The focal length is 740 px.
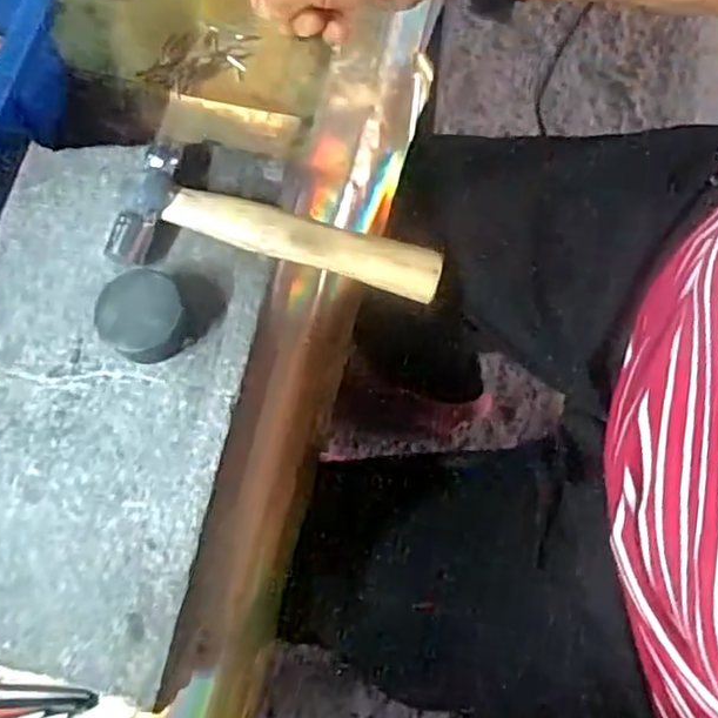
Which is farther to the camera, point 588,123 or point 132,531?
point 588,123

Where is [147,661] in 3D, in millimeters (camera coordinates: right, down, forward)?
(-84, 120, 310)

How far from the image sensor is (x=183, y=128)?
43.3 cm

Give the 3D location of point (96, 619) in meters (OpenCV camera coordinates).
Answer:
(-0.106, 0.106, 0.317)

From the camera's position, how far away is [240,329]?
34.7 centimetres

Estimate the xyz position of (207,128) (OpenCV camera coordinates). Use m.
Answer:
(-0.088, -0.135, 0.430)

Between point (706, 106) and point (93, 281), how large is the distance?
3.141 feet

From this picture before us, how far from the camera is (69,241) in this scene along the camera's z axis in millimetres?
357

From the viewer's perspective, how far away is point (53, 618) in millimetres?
319

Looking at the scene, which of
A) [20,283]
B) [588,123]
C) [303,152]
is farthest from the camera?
[588,123]

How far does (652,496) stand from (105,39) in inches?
16.01

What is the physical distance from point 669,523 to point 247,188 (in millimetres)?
244

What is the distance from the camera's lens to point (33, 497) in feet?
1.087

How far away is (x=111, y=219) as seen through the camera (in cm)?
36.2

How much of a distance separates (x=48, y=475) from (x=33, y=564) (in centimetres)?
3.7

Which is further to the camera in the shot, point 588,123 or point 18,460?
point 588,123

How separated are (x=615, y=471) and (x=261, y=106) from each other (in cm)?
28.6

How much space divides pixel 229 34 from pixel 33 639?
0.343 metres

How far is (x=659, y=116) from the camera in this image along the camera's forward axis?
3.360 ft

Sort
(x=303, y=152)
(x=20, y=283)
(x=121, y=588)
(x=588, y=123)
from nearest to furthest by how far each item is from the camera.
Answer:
(x=121, y=588) → (x=20, y=283) → (x=303, y=152) → (x=588, y=123)

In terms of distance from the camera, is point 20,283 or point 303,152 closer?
point 20,283

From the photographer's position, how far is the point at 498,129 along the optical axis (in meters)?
1.034

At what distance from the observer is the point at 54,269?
1.162ft
